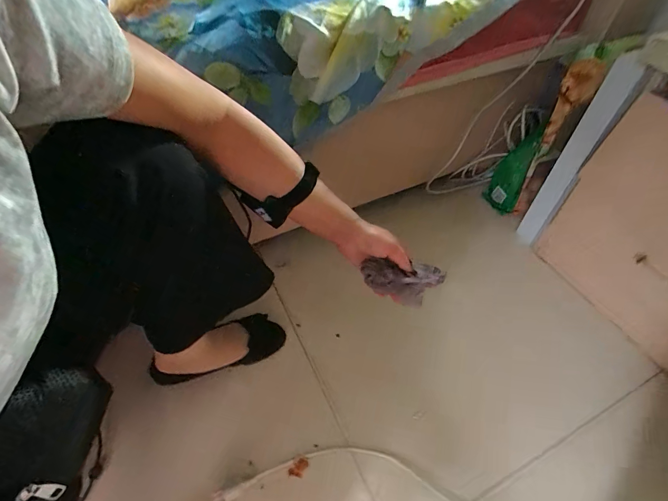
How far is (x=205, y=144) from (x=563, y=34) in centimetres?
68.5

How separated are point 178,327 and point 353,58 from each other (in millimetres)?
461

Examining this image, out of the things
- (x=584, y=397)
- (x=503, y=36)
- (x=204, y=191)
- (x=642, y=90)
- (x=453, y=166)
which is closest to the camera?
(x=204, y=191)

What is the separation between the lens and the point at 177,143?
1.097ft

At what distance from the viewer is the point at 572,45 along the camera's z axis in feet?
2.195

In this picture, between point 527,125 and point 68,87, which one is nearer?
point 68,87

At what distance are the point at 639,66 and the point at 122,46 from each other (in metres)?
0.650

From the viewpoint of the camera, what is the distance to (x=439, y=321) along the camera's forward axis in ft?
3.365

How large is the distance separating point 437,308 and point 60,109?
96.6cm

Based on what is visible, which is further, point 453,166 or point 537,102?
point 453,166

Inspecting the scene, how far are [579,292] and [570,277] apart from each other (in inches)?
1.38

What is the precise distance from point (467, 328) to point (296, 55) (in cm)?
80.7

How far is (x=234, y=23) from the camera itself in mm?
454

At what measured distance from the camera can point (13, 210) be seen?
7.49 inches

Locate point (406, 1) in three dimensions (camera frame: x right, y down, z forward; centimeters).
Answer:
(10.2, -35.2, 49.6)

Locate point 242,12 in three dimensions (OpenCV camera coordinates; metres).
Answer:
(-0.123, -0.319, 0.471)

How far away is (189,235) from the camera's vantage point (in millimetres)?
431

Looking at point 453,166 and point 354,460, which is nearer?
point 354,460

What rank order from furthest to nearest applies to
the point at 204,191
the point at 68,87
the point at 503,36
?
the point at 503,36 > the point at 204,191 > the point at 68,87

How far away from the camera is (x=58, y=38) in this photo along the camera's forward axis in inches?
8.06

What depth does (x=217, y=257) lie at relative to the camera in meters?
0.464

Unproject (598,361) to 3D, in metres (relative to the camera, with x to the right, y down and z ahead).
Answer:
(0.541, 0.228, 0.720)

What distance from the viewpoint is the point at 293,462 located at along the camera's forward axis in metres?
0.561
